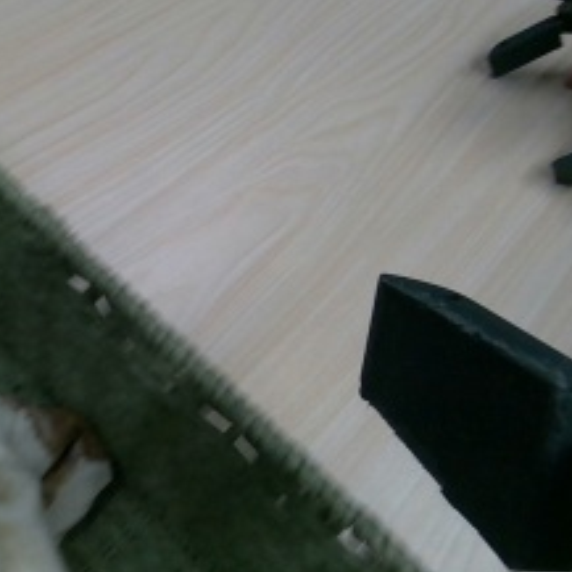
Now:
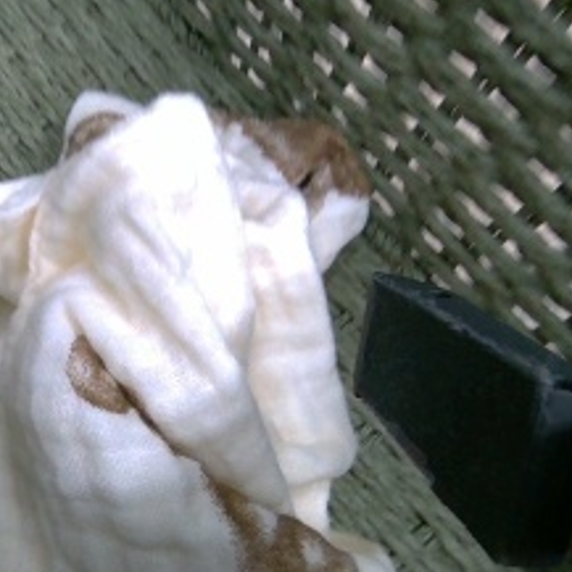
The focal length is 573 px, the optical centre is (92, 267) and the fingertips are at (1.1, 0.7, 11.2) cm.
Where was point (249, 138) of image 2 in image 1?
[30, 421]
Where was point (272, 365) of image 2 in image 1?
out of view
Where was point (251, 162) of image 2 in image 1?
[21, 448]
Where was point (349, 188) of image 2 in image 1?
[94, 455]
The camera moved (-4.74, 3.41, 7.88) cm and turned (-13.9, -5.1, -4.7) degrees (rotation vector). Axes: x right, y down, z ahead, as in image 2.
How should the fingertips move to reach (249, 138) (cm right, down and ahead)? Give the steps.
In image 1: (30, 421)
Lens distortion: small
Corrected for the turn = (30, 421) rotated by (13.9, 5.1, 4.7) degrees = (76, 275)
Shift in x = 76 - 249 = -173 px
Pixels from centre = 76 - 92 = -16 px
Depth = (focal length · move right - pixels from centre · move ahead) / shift = (573 · (-4.74) - (-16) · 7.88) / (-173) = (-2716.02 - (-126.08)) / (-173) = -2589.94 / (-173) = 15.0 cm
Right of the camera = (x - centre x) · depth / focal length = (249 - 92) · 15.0 / 573 = 4.1 cm
Down from the camera = (y - centre y) · depth / focal length = (138 - 267) · 15.0 / 573 = -3.4 cm
From the fingertips = (right, down, depth) - fingertips = (4.1, -3.4, 15.0) - (1.1, 0.7, 11.2) = (3.0, -4.1, 3.8) cm
Between the fingers? no
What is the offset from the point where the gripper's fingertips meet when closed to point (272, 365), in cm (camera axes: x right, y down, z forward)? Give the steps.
In image 1: out of view, so can't triangulate
Depth by eye ≈ 12.2 cm
Right of the camera = (x - centre x) · depth / focal length = (272 - 92) · 12.2 / 573 = 3.8 cm
Down from the camera = (y - centre y) · depth / focal length = (365 - 267) · 12.2 / 573 = 2.1 cm
From the fingertips = (right, down, depth) - fingertips = (3.8, 2.1, 12.2) - (1.1, 0.7, 11.2) = (2.7, 1.4, 1.0) cm
Between the fingers? maybe
